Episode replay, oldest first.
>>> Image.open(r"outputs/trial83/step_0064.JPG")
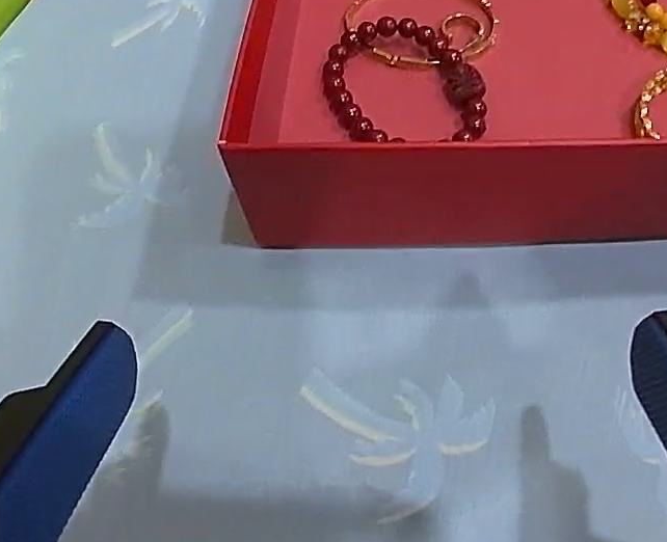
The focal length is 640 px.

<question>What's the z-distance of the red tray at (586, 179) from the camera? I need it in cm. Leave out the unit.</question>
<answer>15.5</answer>
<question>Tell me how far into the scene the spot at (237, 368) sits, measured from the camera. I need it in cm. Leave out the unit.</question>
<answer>18.0</answer>
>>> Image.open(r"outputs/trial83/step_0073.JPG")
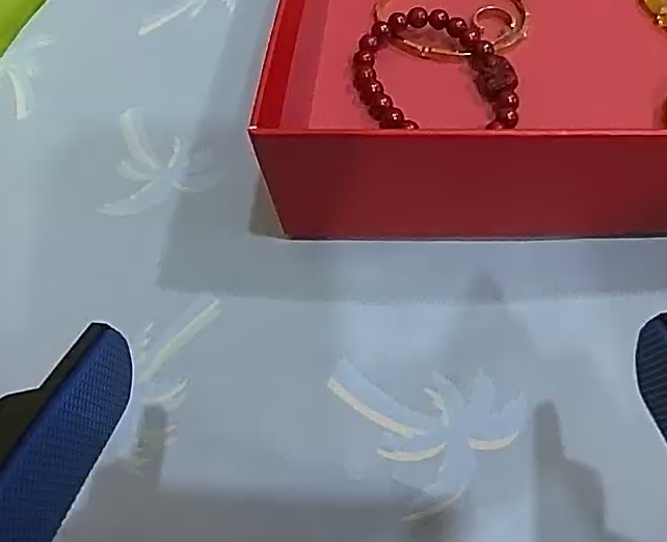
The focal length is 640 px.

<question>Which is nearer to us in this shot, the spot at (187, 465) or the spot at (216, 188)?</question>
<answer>spot at (187, 465)</answer>
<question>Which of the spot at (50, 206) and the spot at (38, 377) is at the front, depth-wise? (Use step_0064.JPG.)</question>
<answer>spot at (38, 377)</answer>
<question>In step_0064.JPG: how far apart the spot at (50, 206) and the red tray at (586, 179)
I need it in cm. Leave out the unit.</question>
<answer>17.6</answer>
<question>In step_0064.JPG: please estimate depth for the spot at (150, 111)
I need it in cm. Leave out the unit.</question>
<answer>22.9</answer>
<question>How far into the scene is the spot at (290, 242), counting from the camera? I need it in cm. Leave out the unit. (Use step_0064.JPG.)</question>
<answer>19.2</answer>
